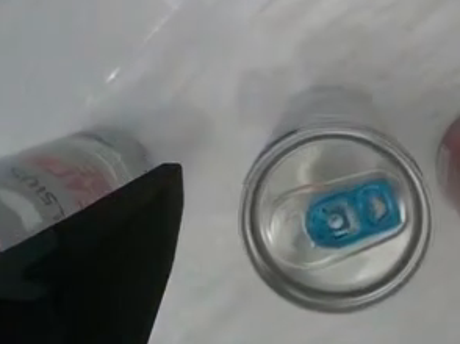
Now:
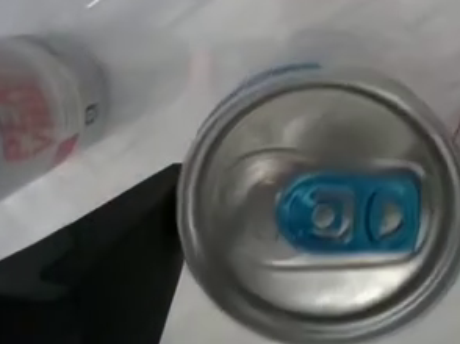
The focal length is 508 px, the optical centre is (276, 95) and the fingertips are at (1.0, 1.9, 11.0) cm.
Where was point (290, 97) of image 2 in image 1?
[296, 151]
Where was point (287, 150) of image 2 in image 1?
[303, 187]
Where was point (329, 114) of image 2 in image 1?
[324, 155]
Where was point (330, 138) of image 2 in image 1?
[327, 170]
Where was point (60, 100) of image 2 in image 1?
[116, 178]
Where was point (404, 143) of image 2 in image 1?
[374, 161]
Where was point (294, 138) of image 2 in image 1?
[305, 177]
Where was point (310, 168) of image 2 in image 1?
[320, 193]
